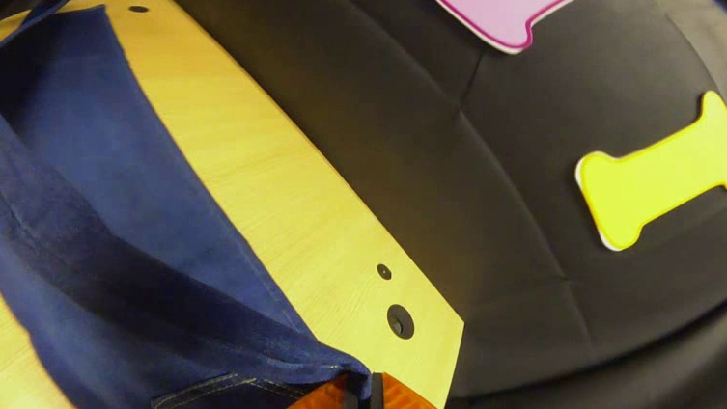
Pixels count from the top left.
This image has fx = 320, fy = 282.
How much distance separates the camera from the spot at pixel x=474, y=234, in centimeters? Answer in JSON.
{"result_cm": 42.3}
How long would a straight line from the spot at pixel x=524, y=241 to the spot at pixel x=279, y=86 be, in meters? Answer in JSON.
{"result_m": 0.456}
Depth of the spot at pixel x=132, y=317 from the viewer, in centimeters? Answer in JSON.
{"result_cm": 12.9}
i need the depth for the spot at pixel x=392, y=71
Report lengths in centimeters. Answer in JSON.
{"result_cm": 36.4}
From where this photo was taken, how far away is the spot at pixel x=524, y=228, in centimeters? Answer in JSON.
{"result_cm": 37.9}
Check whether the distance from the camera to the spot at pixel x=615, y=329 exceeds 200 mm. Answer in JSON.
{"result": true}
